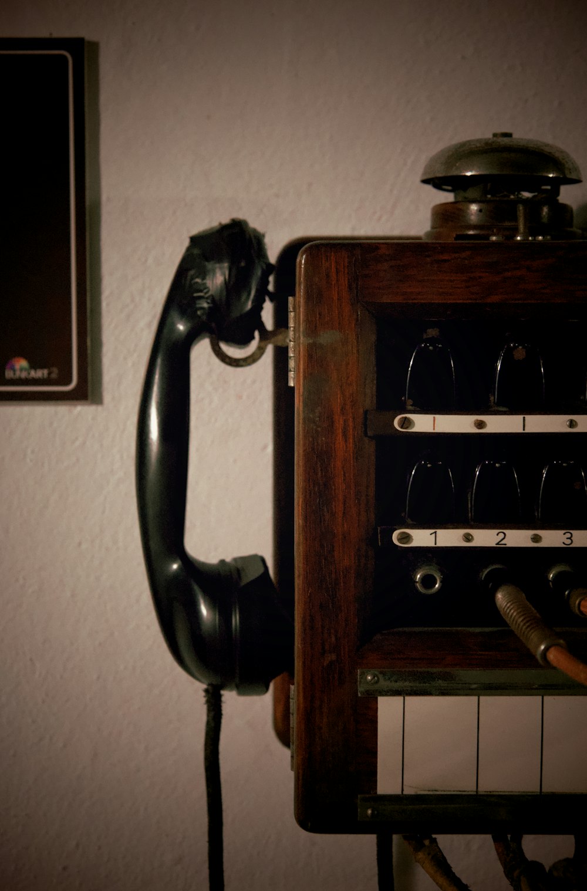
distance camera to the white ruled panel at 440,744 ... 15.6 inches
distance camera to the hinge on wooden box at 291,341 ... 16.6 inches
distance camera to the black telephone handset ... 17.7 inches
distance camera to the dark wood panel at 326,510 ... 15.4 inches
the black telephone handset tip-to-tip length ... 9.1 inches
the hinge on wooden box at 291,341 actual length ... 1.7 inches
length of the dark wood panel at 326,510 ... 10.3 inches
